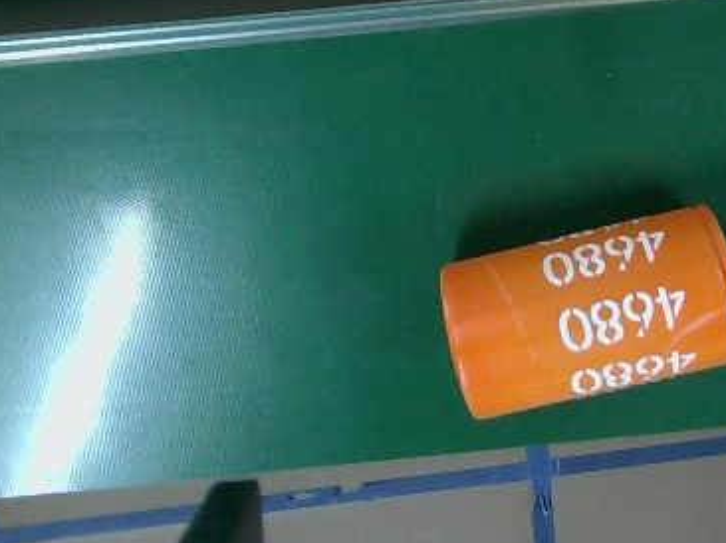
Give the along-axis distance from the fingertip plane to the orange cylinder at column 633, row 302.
The orange cylinder at column 633, row 302: 9.2 cm.
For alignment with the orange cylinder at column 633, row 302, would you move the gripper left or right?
Should be right.
